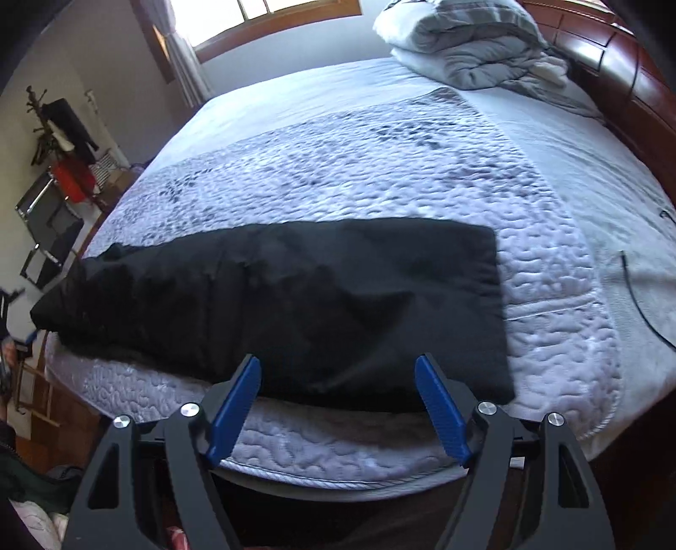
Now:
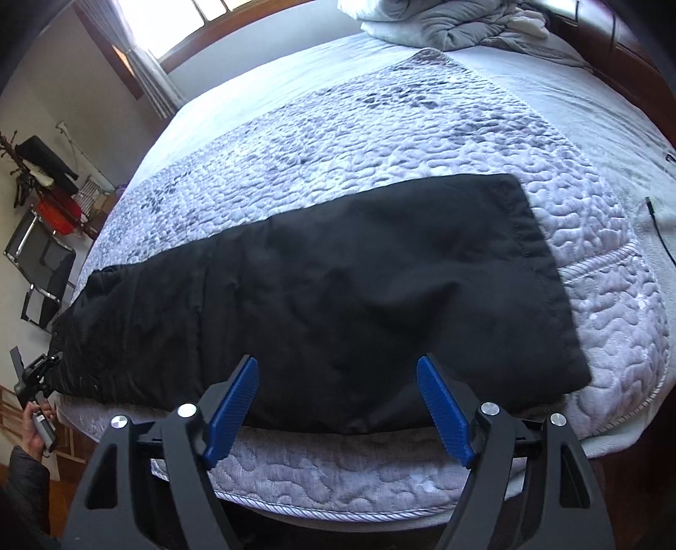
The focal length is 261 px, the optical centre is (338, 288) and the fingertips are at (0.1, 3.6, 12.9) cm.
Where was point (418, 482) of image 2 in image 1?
[362, 457]
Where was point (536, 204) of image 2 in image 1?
[504, 248]
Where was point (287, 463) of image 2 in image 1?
[260, 429]
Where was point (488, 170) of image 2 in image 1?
[468, 214]
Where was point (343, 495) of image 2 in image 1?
[302, 461]
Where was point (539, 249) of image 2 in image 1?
[492, 292]
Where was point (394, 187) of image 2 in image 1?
[384, 221]
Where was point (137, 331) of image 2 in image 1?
[149, 300]
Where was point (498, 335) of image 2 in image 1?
[445, 349]
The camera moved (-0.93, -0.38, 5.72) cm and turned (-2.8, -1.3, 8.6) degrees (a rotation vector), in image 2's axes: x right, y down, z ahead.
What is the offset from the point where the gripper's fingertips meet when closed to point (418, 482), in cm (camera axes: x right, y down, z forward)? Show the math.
Match in image 1: (362, 457)
Lens distortion: too large to triangulate
Depth by eye ≈ 14.3 cm
Right of the camera ≈ 5.8 cm
Down from the camera ≈ 14.0 cm
Offset = (right, down, depth) - fingertips = (5.8, 14.0, 14.3) - (0.1, 3.6, 12.9) = (5.7, 10.4, 1.4) cm
Is that point where the fingertips would close? no
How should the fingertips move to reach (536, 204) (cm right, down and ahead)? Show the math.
Match in image 1: (504, 248)
Lens distortion: too large to triangulate
Depth by eye ≈ 19.5 cm
Right of the camera ≈ 20.0 cm
Down from the camera ≈ -8.4 cm
Offset = (right, down, depth) - fingertips = (20.0, -8.4, 19.5) - (0.1, 3.6, 12.9) = (19.9, -12.0, 6.6) cm
Is that point where the fingertips would close? no
